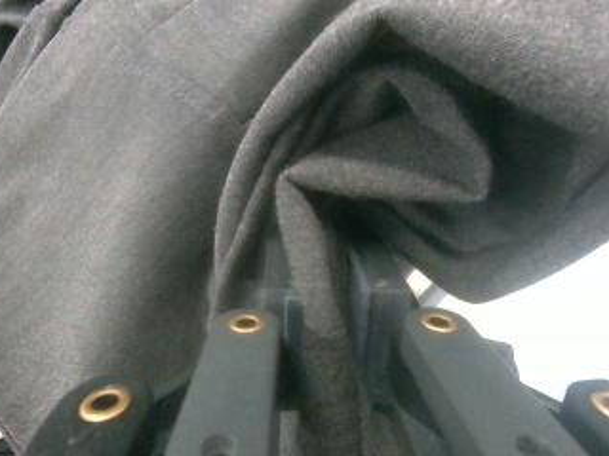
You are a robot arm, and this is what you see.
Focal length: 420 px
The camera sees the cloth at pixel (x=166, y=171) at a depth of 109mm.
Checking pixel (x=236, y=274) against pixel (x=469, y=360), the one with less depth is pixel (x=469, y=360).
From the look of it, pixel (x=301, y=194) is 83mm from the camera.
